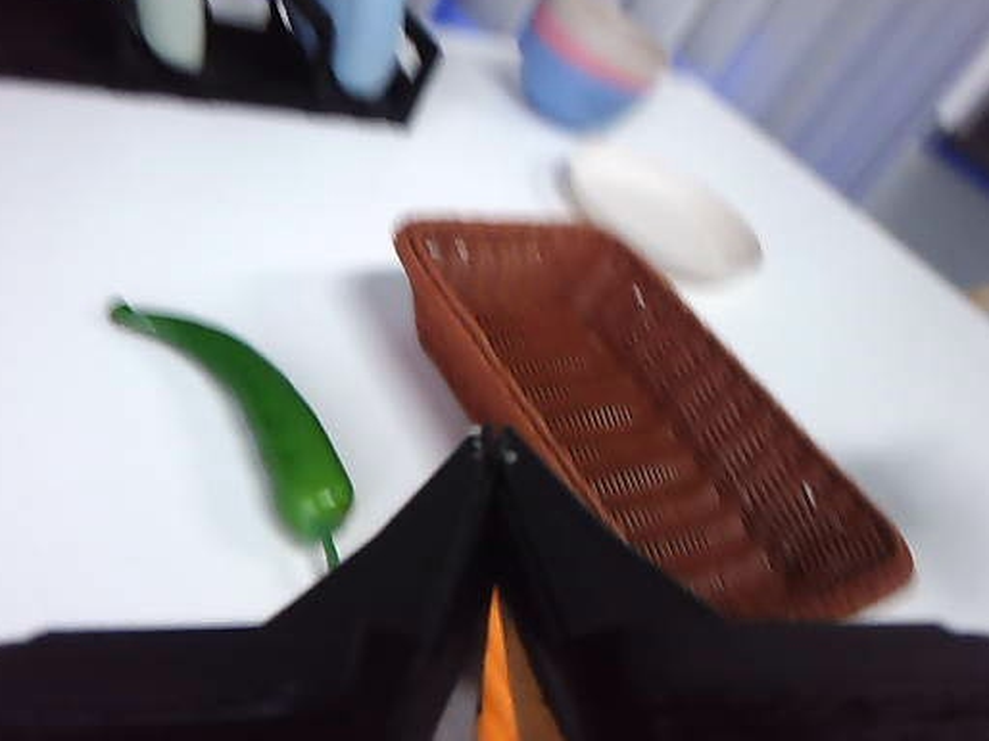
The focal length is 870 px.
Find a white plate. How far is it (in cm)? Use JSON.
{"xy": [661, 210], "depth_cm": 83.1}
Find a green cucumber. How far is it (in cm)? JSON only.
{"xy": [258, 406], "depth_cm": 39.9}
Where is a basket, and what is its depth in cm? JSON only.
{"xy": [651, 398], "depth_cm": 53.5}
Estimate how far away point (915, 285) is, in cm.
100.5
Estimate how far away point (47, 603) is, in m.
0.32
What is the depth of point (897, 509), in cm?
61.9
